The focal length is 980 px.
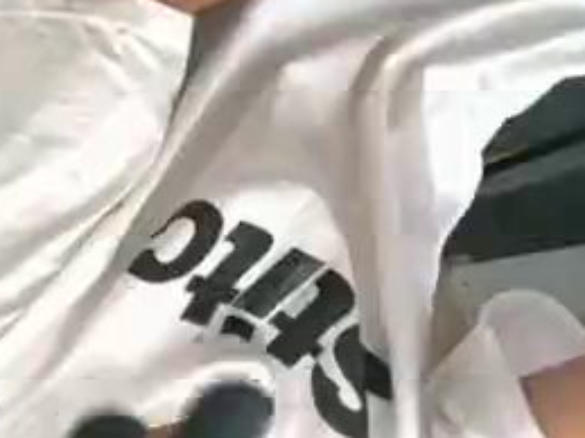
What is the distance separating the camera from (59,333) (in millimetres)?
606

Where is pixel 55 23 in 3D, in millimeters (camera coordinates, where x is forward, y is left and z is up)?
(601, 147, 120)

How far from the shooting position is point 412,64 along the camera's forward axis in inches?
27.13

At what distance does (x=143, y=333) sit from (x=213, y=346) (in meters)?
0.05

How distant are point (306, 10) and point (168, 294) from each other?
218 millimetres

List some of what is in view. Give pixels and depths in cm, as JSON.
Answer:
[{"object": "white shirt", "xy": [285, 150], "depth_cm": 67.2}]

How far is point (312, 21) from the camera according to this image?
694 mm

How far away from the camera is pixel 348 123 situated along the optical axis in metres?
0.68

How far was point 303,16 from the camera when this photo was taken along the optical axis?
2.274 feet

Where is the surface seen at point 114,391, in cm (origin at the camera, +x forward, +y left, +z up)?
(60.6, 11.3, -10.9)

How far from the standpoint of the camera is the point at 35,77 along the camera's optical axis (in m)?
0.60

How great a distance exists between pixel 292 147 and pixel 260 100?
0.04 m

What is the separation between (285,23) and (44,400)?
303 millimetres

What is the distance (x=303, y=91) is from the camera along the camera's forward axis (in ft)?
2.24

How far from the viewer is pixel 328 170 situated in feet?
2.20
